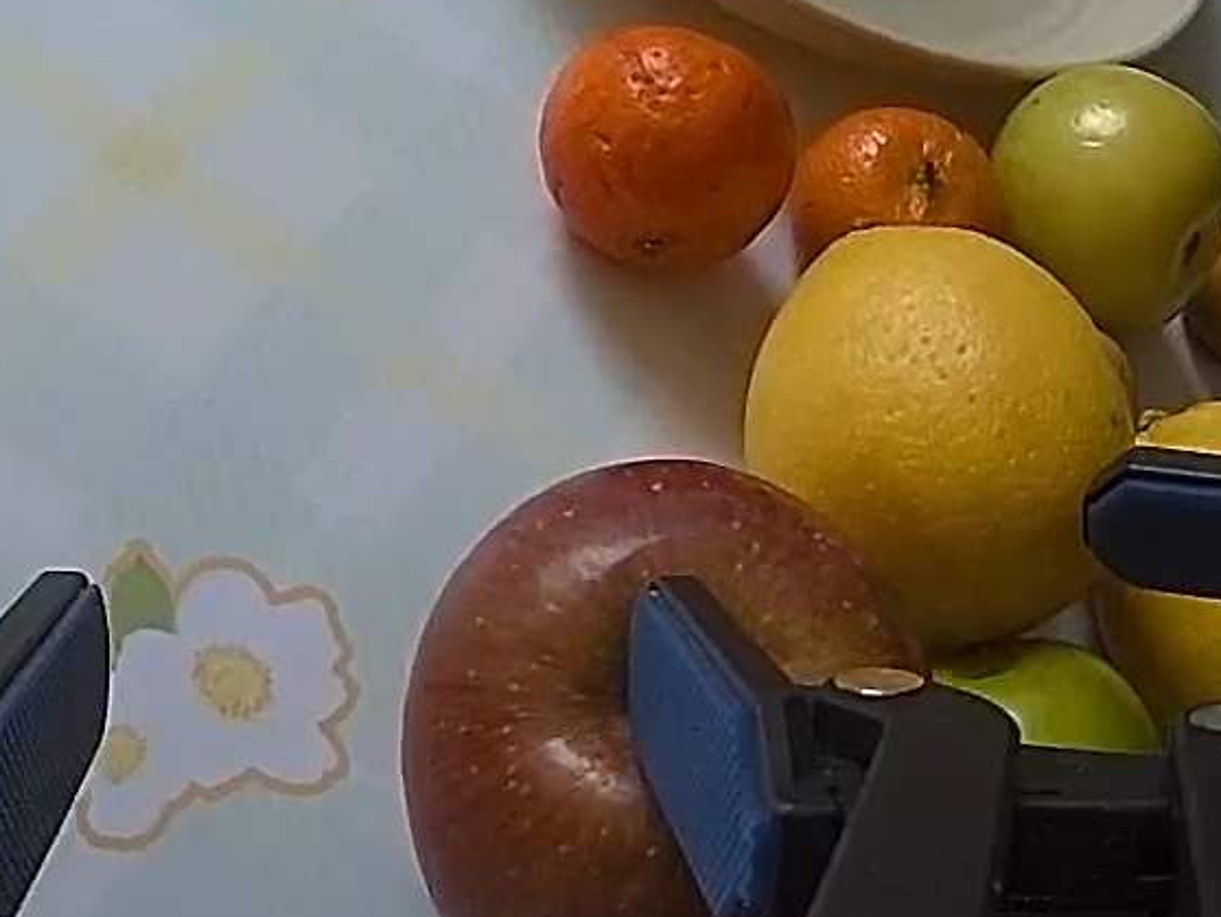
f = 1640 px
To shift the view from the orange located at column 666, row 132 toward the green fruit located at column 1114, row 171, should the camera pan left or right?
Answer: right
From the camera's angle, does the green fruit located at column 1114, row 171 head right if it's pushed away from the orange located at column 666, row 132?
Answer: yes
